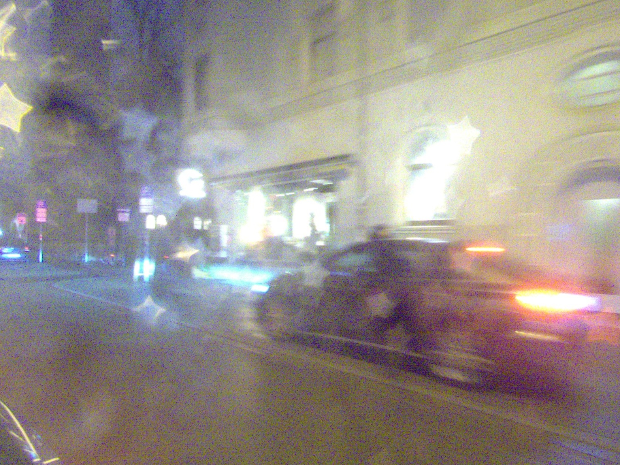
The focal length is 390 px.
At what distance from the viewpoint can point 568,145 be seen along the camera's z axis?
6.35 metres

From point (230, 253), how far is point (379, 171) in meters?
6.08

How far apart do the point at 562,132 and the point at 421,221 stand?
3.12m

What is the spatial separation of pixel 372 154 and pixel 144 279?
1013cm

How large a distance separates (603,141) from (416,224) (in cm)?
368

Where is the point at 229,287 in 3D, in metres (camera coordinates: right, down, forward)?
(-2.35, 1.56, 11.76)

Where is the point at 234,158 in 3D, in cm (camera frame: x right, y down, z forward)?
(-242, -232, 1285)

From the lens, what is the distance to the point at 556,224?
21.5 feet

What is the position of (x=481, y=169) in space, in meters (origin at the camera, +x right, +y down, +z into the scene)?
(3.29, -1.18, 7.39)

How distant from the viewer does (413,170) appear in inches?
346

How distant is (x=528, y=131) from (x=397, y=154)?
8.99 ft

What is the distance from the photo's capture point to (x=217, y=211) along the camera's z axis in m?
13.6

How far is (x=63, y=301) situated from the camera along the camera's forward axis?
9609 millimetres

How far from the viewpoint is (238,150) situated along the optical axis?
12.6m

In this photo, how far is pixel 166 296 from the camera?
1012 centimetres

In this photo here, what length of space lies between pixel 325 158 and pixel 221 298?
5.97 m

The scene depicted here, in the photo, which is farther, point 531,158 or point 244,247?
point 244,247

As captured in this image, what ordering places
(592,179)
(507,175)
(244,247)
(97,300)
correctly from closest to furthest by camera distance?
(592,179) → (507,175) → (97,300) → (244,247)

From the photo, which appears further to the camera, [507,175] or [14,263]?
[14,263]

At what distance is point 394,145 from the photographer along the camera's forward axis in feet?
28.7

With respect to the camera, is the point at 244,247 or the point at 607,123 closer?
the point at 607,123

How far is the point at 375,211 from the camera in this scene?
29.8 ft

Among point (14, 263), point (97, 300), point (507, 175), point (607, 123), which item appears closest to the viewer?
point (607, 123)
